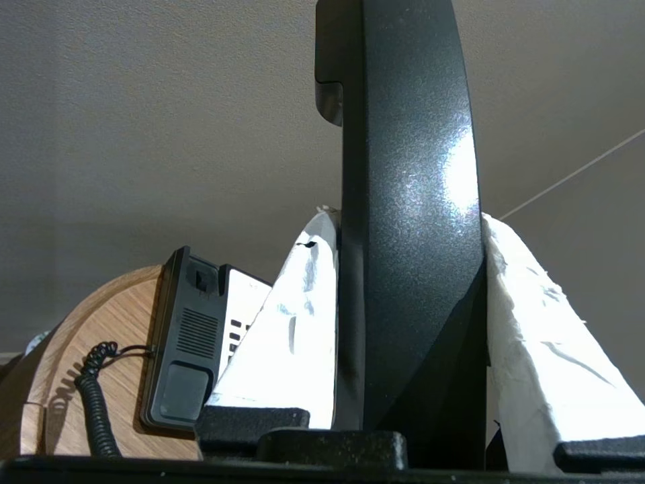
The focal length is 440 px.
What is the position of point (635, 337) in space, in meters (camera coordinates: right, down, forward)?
(0.615, 0.187, 0.787)

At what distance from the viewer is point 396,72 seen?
4.55 inches

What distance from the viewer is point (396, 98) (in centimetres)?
11.3

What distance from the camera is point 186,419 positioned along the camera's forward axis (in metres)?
0.479

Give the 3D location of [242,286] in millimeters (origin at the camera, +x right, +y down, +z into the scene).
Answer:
(-106, 62, 609)

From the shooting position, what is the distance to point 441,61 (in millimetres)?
118

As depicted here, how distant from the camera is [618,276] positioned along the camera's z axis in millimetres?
831

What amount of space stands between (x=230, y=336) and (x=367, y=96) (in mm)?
483

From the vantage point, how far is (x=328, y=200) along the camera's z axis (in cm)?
71.9

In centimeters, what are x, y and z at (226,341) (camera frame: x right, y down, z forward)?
(-11.4, 12.3, 54.7)

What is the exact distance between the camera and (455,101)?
0.379 ft

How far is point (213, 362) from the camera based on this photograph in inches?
20.62

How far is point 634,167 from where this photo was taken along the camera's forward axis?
84.4 centimetres
